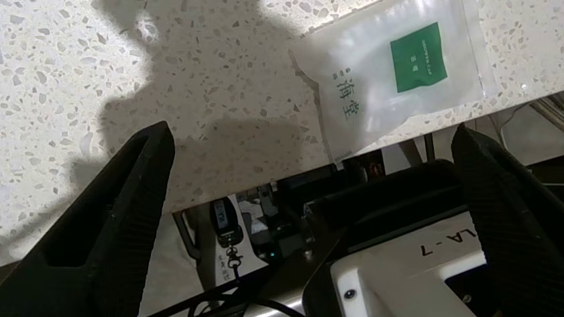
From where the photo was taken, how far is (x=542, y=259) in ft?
0.265

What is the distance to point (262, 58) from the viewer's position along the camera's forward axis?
21.8cm

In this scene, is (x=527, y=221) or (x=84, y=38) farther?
(x=84, y=38)

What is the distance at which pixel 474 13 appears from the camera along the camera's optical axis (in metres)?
0.227

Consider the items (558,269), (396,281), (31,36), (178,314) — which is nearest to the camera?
(558,269)

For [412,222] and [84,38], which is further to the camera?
[412,222]

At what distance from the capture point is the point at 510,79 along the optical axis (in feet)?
0.821

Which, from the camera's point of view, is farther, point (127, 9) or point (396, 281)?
point (396, 281)

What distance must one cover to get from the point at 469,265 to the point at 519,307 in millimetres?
264

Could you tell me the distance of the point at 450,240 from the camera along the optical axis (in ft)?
1.170

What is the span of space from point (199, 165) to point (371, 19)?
115mm

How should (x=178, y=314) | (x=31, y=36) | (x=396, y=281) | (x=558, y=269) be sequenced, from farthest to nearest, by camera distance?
(x=178, y=314) → (x=396, y=281) → (x=31, y=36) → (x=558, y=269)

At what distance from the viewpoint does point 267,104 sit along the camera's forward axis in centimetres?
22.7

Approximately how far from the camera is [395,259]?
0.359m

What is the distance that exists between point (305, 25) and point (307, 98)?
0.120 ft

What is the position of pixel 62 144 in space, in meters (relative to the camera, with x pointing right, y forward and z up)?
(-0.109, 0.213, 0.007)

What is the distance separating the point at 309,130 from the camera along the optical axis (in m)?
0.236

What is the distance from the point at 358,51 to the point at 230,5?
0.067 metres

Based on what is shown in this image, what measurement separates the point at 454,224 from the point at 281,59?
0.238 m

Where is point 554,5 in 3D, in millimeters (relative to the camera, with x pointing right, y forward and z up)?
(151, 241, 85)

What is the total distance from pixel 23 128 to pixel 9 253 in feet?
0.230

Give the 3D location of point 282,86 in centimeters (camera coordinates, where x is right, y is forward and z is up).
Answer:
(0.0, 22.5, 3.7)

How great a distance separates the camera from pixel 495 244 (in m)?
0.100
